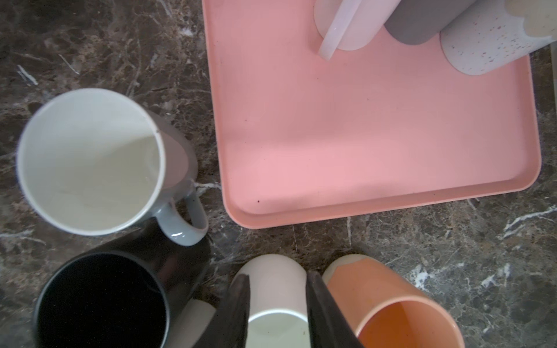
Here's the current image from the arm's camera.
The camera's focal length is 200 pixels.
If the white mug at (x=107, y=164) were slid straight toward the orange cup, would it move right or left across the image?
right
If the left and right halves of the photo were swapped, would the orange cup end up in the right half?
no
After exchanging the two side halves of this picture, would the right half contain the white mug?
yes
